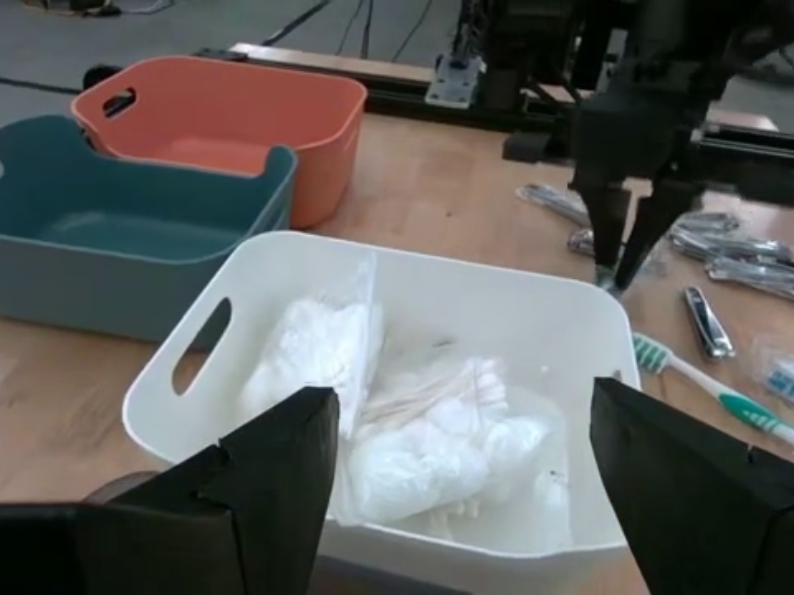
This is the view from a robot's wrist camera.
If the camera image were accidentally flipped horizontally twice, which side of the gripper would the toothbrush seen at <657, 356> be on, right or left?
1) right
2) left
1
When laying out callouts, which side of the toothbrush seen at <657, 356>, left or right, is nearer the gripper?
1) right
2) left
2
